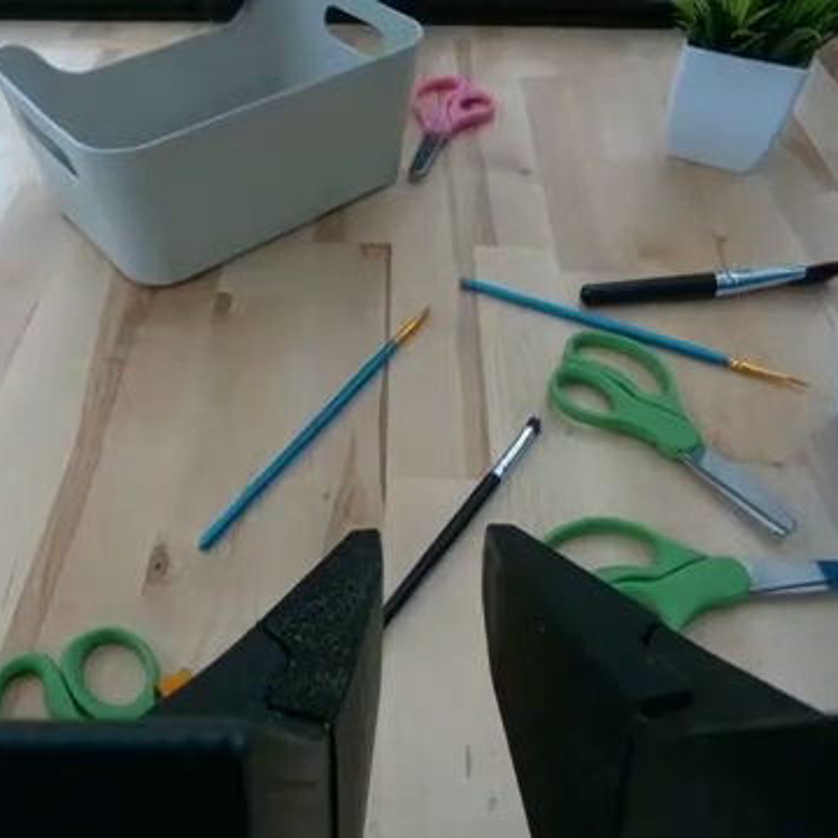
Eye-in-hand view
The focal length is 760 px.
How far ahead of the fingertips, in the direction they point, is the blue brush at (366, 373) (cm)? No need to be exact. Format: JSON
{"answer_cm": 23}
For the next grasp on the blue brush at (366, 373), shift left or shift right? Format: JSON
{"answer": "left"}
